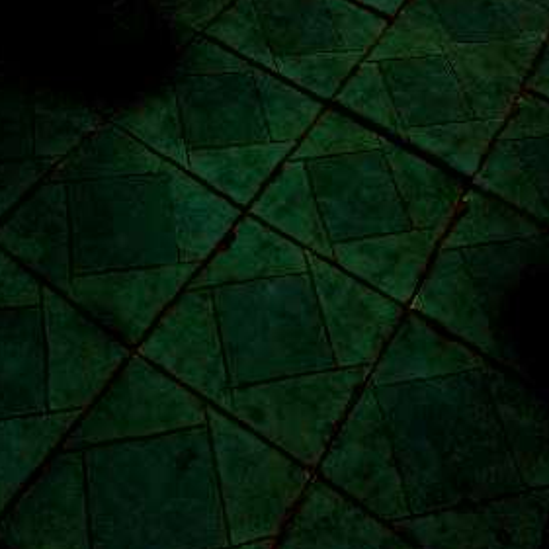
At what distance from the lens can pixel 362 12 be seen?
3568 millimetres

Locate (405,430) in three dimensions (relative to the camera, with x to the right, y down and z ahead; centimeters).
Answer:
(49, 58, 255)

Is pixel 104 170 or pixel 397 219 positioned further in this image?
pixel 397 219

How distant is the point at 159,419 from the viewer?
2.38m

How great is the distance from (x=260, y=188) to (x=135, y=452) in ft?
4.20

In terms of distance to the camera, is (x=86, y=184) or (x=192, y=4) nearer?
(x=86, y=184)

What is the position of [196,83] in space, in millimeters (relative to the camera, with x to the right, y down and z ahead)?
(-405, -993, 3115)

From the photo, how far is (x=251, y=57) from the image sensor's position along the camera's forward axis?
3249 mm

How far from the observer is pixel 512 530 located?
8.12 feet

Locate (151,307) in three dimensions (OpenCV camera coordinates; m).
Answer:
(-0.51, 0.13, 2.57)

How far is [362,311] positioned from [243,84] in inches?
52.1

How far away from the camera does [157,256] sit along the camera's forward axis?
2663mm

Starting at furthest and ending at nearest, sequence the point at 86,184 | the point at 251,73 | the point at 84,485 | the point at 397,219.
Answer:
the point at 251,73
the point at 397,219
the point at 86,184
the point at 84,485

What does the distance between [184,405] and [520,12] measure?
313cm

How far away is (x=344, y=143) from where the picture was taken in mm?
3119

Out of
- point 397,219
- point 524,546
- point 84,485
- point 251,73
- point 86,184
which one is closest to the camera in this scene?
point 84,485

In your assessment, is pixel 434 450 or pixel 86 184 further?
pixel 86 184

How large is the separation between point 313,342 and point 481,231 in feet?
3.28

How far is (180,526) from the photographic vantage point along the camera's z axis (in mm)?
2242

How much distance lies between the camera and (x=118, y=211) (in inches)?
107

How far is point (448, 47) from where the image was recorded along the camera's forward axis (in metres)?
3.57

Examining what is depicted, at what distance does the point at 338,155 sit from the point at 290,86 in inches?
18.9

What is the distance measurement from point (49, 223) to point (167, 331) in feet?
2.29
